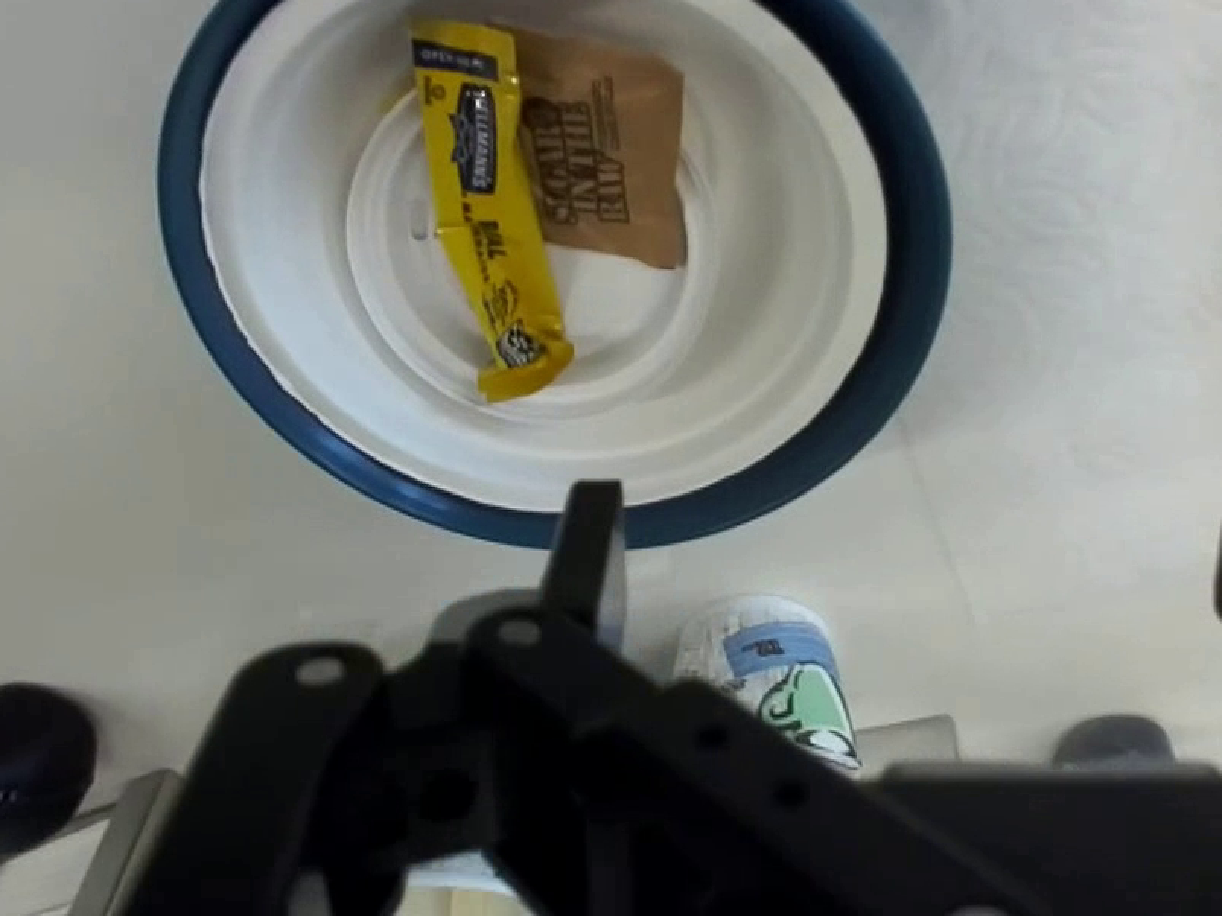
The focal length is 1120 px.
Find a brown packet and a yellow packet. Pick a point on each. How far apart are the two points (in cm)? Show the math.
Brown packet: at (600, 89), depth ~ 25.6 cm
Yellow packet: at (464, 54), depth ~ 25.0 cm
Difference across the image ~ 3.0 cm
Depth difference = 25.6 - 25.0 = 0.6 cm
Distance = sqrt(difference across the image**2 + depth difference**2) = sqrt(3.0**2 + 0.6**2) = 3.1 cm
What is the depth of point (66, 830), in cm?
50.8
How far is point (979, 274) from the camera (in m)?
0.33
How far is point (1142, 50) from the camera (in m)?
0.29
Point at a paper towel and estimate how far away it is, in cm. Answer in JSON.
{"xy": [1189, 5], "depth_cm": 28.0}
